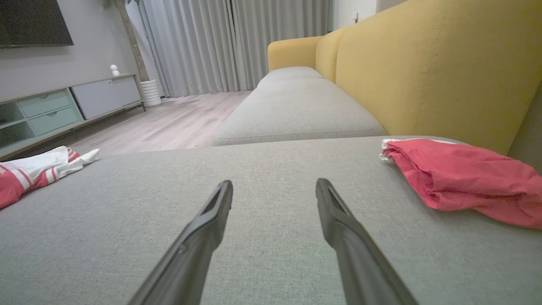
In three-dimensional space, how far apart are point (183, 105) and the cushion located at (254, 169), in inches? Leave out the unit.
118
Is point (175, 265) further back in the scene than the cushion located at (254, 169)? Answer yes or no.
No.
Point (56, 275) and the crumpled garment located at (38, 169): which of them is farther from the lens?
crumpled garment located at (38, 169)
Estimate the distance from the camera to point (391, 74). I need it in inches. Leave out the unit.
25
please estimate depth for point (262, 103)
I need it in inches. Leave out the unit.
34
Range to point (183, 105), in inches? Leave out the unit.
116
Assess if point (400, 90) is at a larger distance from the camera than point (173, 131). Answer yes or no.
No.
